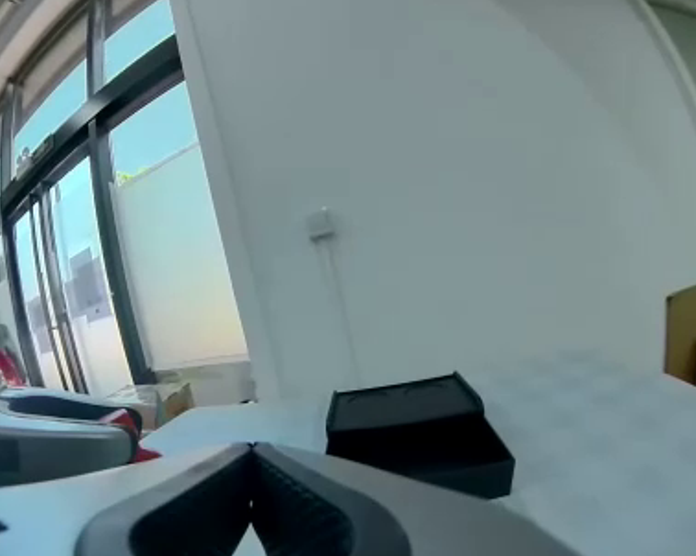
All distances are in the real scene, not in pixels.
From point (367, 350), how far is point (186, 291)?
0.995 meters

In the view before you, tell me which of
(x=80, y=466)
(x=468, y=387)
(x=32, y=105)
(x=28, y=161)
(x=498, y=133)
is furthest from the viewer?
(x=32, y=105)

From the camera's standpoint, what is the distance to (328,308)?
3.073 feet

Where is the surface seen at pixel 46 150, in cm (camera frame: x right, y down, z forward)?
(-215.4, -109.9, 123.8)

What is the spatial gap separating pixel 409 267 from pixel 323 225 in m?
0.310

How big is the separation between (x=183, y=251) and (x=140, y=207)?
430 millimetres

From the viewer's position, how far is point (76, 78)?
4.311 ft

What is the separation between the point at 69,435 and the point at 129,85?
2.063 metres

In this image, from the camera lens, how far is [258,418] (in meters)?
0.606

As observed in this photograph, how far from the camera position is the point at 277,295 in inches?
37.18

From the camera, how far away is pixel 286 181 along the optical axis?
0.937 metres

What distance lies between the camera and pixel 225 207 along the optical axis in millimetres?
940

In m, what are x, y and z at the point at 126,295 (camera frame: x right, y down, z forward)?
(-1.290, 0.078, 1.295)

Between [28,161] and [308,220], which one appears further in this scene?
[28,161]

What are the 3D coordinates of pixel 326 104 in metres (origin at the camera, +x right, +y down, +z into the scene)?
(-0.045, -0.610, 0.922)

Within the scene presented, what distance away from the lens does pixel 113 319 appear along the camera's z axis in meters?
1.311

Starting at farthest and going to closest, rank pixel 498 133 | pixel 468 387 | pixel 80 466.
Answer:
1. pixel 498 133
2. pixel 468 387
3. pixel 80 466

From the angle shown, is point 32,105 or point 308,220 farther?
point 32,105

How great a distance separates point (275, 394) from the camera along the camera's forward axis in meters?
0.936

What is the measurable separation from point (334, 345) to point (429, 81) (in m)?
0.960

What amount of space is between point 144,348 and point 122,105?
1600 mm

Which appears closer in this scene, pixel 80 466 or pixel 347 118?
pixel 80 466

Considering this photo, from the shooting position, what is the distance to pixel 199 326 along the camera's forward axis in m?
1.299
